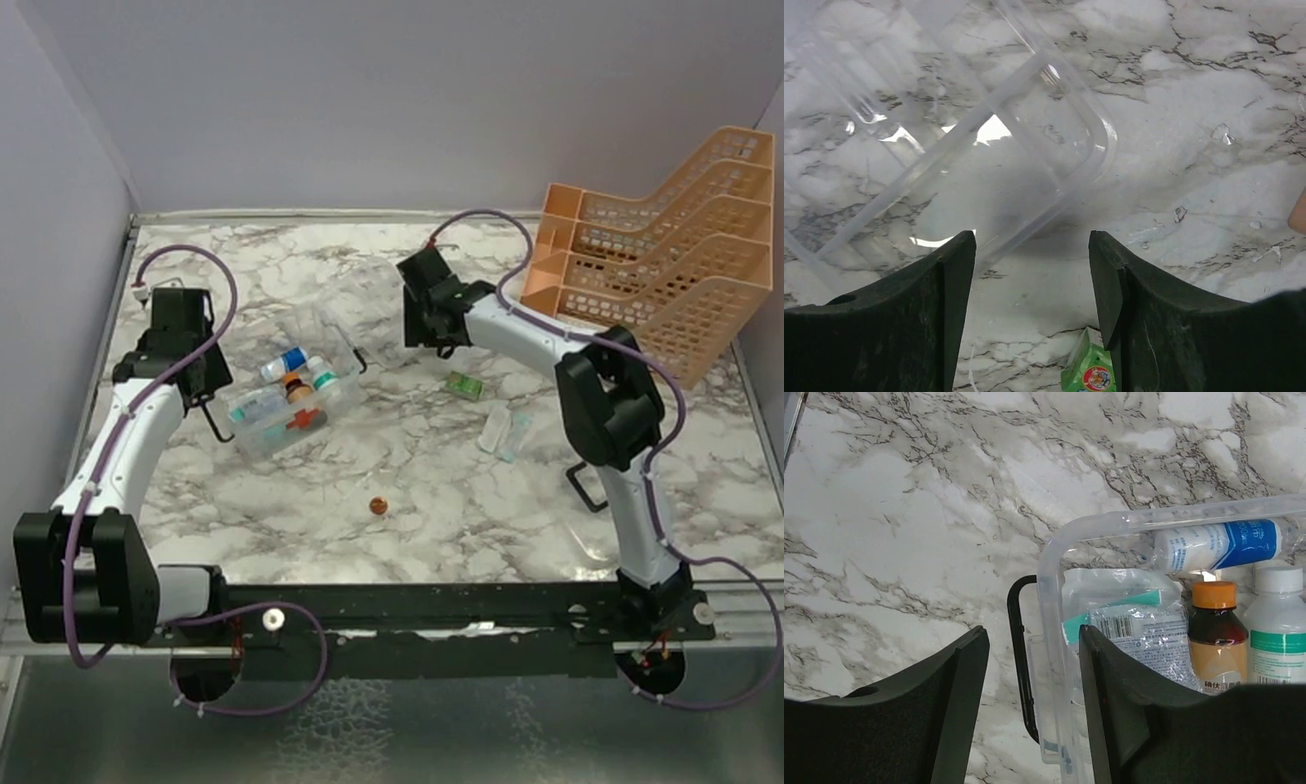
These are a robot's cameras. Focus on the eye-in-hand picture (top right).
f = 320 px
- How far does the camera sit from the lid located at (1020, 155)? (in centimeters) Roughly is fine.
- 17 centimeters.
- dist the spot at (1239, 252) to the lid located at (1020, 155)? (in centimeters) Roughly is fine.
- Somewhere around 13 centimeters.
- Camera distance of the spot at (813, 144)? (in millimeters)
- 167 millimeters, roughly.
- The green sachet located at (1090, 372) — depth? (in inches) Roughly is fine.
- Close to 7 inches.
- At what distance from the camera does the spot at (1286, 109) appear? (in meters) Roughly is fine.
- The depth is 0.16 meters.
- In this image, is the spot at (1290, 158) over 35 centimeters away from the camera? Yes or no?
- No.
